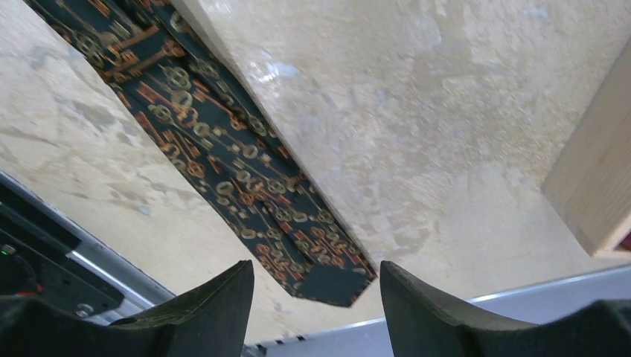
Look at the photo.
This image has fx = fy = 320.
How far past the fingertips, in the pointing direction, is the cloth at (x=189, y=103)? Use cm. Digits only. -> 6.9
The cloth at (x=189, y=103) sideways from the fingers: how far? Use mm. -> left 66
